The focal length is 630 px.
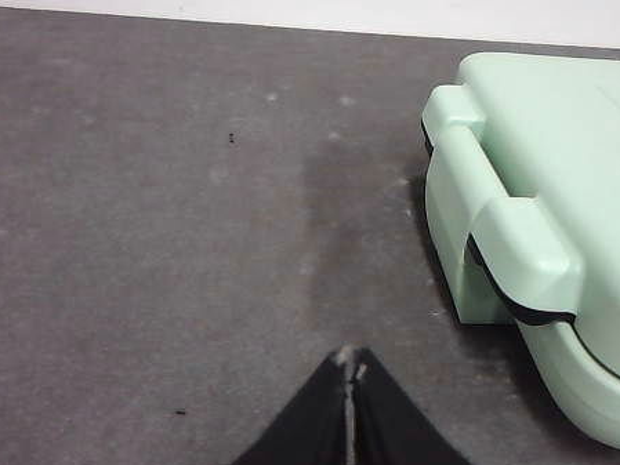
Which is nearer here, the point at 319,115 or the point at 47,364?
the point at 47,364

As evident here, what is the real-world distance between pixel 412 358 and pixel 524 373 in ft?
0.165

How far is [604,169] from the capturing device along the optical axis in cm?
26.0

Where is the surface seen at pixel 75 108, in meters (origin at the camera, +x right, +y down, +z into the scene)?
(-0.172, -0.092, 0.473)

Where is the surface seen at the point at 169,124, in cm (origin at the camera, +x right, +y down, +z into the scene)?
(-10.2, -7.8, 46.2)

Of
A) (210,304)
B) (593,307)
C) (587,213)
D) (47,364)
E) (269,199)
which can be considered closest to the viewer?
(593,307)

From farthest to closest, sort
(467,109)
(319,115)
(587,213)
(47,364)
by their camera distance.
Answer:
(319,115) > (467,109) > (47,364) > (587,213)

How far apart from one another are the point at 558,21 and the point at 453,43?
0.130m

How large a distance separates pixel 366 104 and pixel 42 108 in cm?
24.7

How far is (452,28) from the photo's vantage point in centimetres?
69.3

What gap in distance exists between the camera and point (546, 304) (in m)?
0.219

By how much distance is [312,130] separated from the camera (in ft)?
1.542

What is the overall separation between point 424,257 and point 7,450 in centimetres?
21.4

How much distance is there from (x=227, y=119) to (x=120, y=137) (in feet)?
0.258

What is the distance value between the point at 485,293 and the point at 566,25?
21.16 inches

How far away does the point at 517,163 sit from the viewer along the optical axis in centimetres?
27.8

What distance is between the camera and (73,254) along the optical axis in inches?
13.00

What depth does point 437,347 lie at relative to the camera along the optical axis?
0.948ft

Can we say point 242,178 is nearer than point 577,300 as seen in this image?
No

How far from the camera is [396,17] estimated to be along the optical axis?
68.3 centimetres

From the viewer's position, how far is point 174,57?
0.579m

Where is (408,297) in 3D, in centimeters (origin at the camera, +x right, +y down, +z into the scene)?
(5.0, 3.3, 31.7)

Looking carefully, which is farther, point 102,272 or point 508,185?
point 102,272
